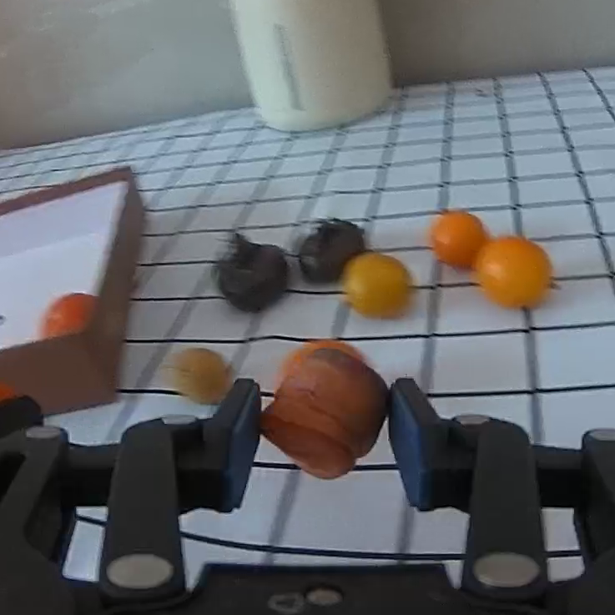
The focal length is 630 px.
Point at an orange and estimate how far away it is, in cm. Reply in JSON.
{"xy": [458, 234], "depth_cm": 31.8}
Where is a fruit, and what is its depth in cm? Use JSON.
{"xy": [514, 269], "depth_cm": 27.6}
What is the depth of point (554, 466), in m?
0.09
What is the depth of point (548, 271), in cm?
27.7
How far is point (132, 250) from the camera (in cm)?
39.2
